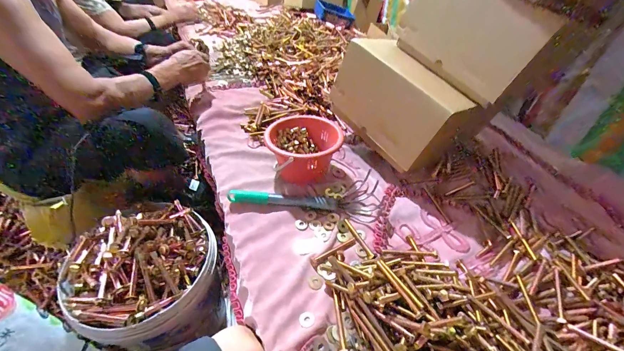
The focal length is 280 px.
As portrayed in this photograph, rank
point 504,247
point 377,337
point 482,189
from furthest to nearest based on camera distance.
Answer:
point 482,189
point 504,247
point 377,337

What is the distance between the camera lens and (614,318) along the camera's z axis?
0.488 meters

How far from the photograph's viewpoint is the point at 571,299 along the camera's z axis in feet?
1.698

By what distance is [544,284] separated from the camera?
0.532m

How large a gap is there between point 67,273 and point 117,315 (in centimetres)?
14.2

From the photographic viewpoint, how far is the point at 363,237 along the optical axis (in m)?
0.591

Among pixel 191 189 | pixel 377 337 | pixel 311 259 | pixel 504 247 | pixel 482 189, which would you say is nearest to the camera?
pixel 377 337

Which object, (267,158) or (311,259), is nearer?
(311,259)

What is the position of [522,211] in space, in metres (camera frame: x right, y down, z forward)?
(0.495, 0.084, 0.659)

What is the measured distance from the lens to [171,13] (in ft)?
4.734

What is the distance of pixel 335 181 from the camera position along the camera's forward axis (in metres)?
0.685

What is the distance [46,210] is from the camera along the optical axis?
69.5 centimetres

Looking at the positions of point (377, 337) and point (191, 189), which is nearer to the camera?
point (377, 337)

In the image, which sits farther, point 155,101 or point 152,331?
point 155,101

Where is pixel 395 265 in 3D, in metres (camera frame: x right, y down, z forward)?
(0.151, 0.162, 0.505)

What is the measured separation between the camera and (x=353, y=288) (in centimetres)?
45.8

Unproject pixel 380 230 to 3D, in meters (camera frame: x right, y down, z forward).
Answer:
(0.143, 0.115, 0.589)

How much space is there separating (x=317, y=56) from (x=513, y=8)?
0.686 m

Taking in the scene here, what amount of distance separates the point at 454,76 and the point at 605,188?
0.515 meters

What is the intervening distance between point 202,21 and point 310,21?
0.527 meters

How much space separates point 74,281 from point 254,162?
44.1 centimetres

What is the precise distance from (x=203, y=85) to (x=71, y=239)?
0.577 meters

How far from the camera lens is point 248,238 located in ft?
1.842
